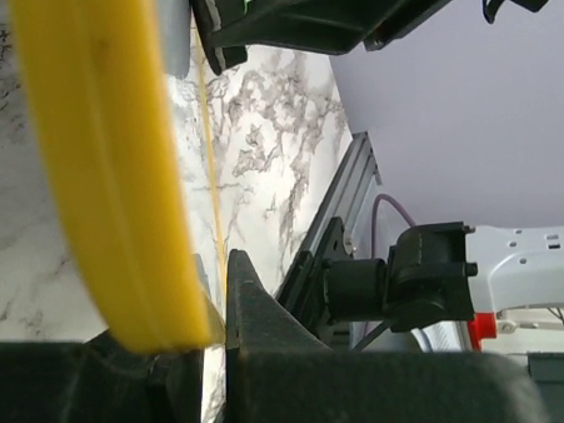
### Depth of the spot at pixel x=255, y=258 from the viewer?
40.6 cm

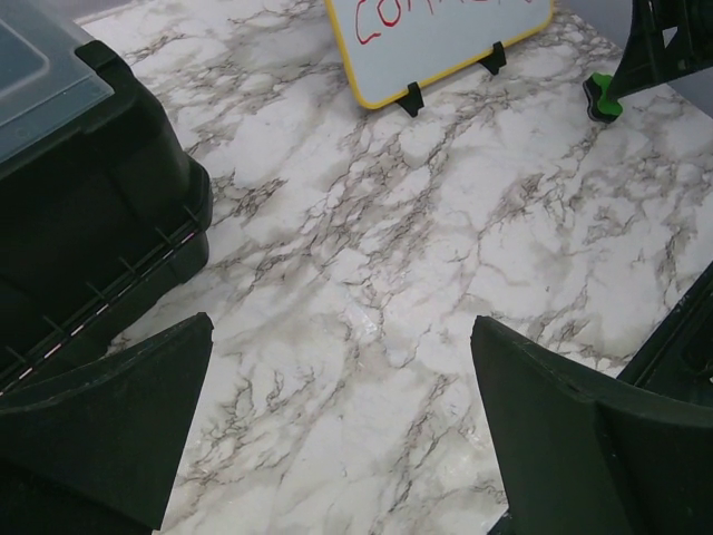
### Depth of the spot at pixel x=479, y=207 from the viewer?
49.5 cm

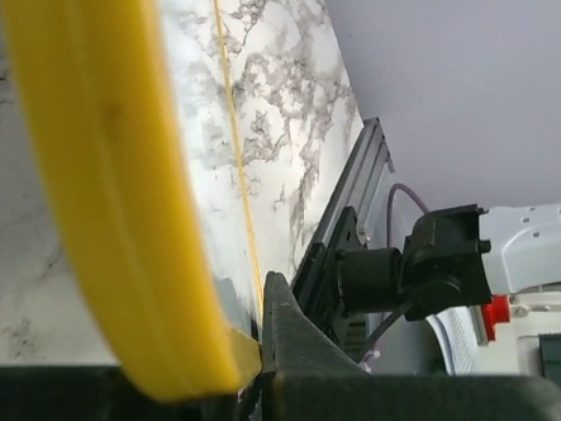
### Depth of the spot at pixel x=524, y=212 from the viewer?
41.4 cm

